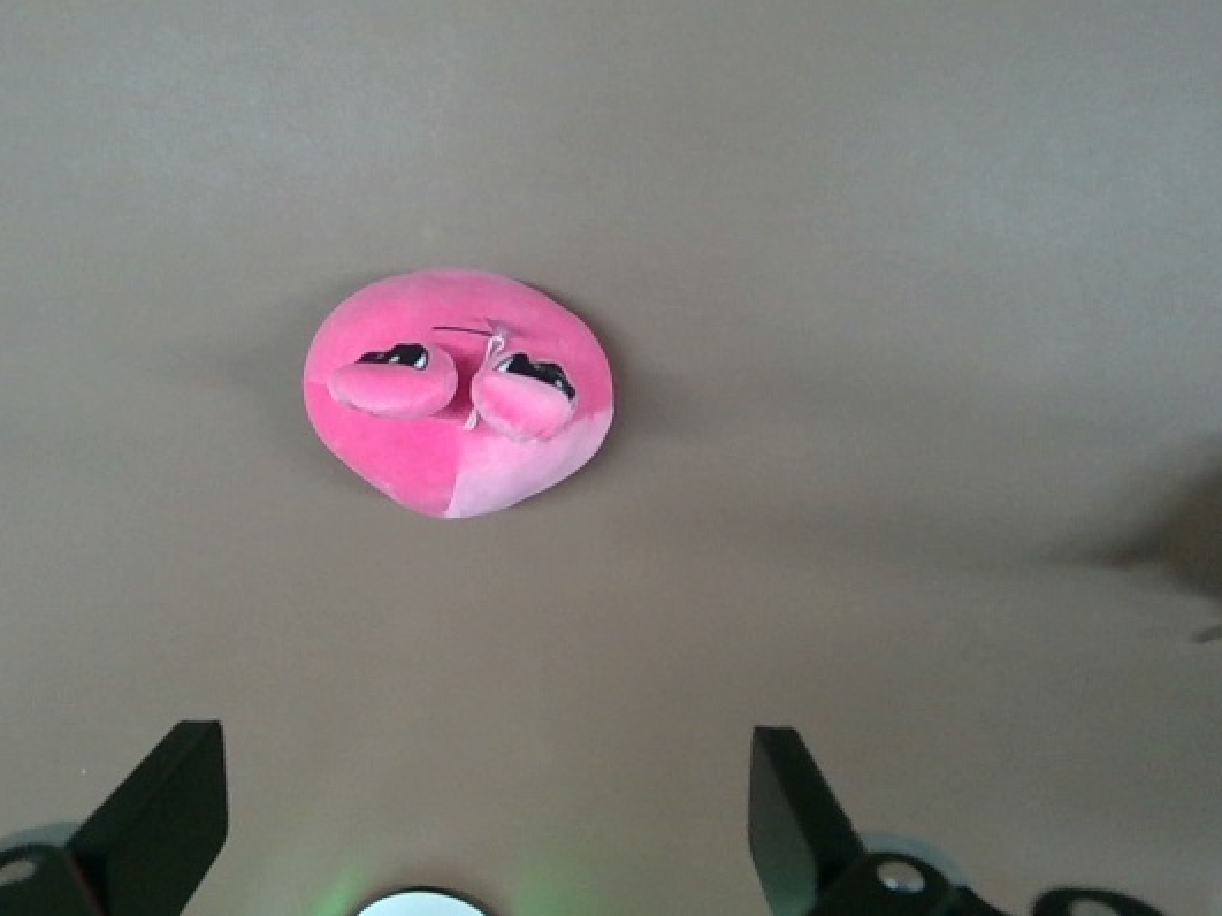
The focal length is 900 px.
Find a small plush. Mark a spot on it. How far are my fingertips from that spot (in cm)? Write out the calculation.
Where the fingertips would meet: pixel (489, 784), depth ≈ 16.4 cm
Small plush: pixel (459, 390), depth ≈ 47.1 cm
Forward = object depth - fingertip depth = 47.1 - 16.4 = 30.7 cm
Right of the fingertips ≈ -3.5 cm
Down from the fingertips ≈ -9.2 cm
Straight-line distance = sqrt(forward^2 + right^2 + down^2) = sqrt(30.7^2 + (-3.5)^2 + (-9.2)^2) = 32.2 cm
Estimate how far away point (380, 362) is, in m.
0.441
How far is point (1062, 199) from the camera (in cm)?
56.8
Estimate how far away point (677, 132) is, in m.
0.568
